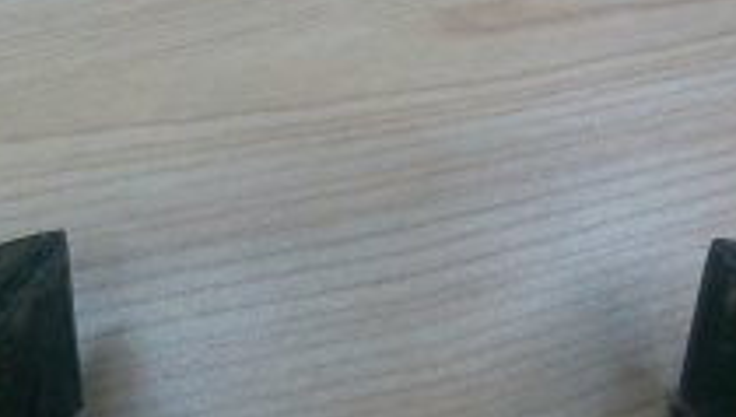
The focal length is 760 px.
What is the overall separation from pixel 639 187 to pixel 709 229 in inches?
0.50

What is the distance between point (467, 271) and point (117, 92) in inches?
2.55

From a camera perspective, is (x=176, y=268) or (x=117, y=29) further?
(x=117, y=29)

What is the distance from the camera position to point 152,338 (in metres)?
0.107

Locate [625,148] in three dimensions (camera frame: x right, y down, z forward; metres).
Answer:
(0.041, -0.009, 0.128)

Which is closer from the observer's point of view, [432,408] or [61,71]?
[432,408]

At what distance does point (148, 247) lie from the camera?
0.113m

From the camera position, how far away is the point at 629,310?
0.378 feet

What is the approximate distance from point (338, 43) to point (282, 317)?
0.168 feet

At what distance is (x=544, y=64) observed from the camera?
13.6 centimetres

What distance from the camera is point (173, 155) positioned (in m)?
0.121

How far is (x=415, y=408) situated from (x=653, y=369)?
35mm

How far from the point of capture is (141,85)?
0.128m

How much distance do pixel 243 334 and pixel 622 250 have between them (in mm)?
59

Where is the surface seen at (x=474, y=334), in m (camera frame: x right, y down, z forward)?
(0.015, 0.018, 0.111)

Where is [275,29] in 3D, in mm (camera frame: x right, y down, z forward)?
(-17, -31, 135)

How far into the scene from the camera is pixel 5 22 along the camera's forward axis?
5.20 inches

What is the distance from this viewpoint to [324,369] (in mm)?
107

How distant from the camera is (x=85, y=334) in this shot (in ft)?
0.350

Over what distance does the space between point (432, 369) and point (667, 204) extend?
4.6cm

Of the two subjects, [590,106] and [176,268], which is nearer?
[176,268]
